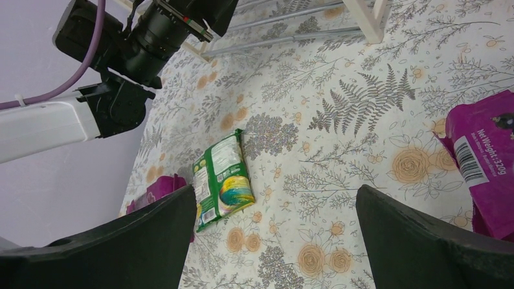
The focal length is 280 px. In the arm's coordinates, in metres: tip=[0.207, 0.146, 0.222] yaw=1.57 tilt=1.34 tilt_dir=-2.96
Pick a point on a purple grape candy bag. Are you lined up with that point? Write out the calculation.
Purple grape candy bag: pixel (496, 138)
Going straight down, the gripper lands at: (400, 234)
Offset right in the picture: about 0.105 m
Offset up in the picture: about 0.057 m
Picture right, in the arm's axes = (cos(yaw), sin(yaw)) = (cos(1.57), sin(1.57)) = (0.001, 1.000)
Picture up, in the arm's axes = (-sin(yaw), cos(yaw)) = (-1.000, 0.001)
Move = offset right * picture right + offset up * picture up = 0.105 * (0.001, 1.000) + 0.057 * (-1.000, 0.001) = (-0.057, 0.105) m
Goal = tip + move = (0.207, 0.146) + (-0.057, 0.105) = (0.150, 0.251) m
Distance to move = sqrt((-0.057)^2 + 0.105^2) = 0.119 m
Lined up (within 0.02 m)? 0.119 >= 0.02, so no
